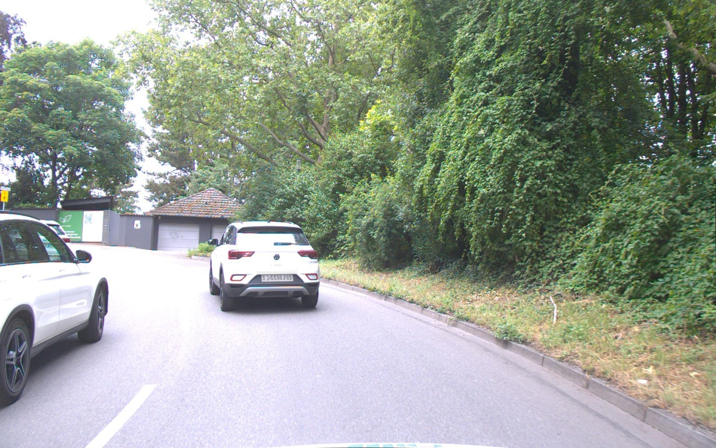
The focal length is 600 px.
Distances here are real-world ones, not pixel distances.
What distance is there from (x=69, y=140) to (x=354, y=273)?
2752 cm

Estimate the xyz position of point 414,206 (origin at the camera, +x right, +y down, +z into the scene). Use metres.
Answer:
(1.18, -0.31, 14.01)

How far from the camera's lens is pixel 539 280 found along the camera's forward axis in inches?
404

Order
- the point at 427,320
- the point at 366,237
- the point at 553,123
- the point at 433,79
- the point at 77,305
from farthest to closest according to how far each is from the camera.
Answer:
the point at 366,237
the point at 433,79
the point at 553,123
the point at 427,320
the point at 77,305

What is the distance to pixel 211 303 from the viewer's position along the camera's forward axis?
11.9 metres

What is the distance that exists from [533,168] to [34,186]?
4425 cm

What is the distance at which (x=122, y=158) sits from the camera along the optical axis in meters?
41.4

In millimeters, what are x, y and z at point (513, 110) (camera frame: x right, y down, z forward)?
(2586, -1802, 10389)

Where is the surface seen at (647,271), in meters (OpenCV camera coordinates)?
(3.71, 0.63, 7.89)

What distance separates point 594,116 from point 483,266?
132 inches

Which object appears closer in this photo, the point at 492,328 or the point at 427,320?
the point at 492,328

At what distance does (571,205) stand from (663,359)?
5020 millimetres

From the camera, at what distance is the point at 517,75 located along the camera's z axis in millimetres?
10660

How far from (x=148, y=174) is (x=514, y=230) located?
4408cm

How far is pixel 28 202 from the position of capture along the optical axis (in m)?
44.3

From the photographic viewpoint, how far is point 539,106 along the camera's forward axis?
10731 millimetres

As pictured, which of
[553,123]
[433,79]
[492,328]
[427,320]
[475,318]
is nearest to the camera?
[492,328]

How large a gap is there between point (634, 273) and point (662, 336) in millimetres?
1563

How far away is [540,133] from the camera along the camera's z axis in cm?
1051

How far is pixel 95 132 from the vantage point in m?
37.5

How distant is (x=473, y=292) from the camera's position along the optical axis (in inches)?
438

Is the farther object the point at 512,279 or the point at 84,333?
the point at 512,279

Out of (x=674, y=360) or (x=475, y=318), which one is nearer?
(x=674, y=360)
